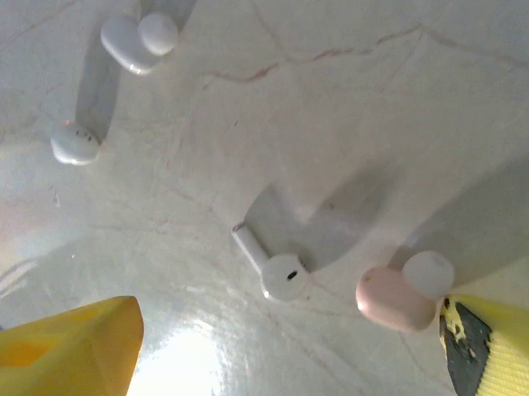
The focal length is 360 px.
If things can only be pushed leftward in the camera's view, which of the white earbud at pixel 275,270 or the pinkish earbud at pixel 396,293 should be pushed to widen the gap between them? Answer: the white earbud
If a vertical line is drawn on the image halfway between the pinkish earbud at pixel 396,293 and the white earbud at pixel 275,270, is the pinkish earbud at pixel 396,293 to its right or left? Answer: right
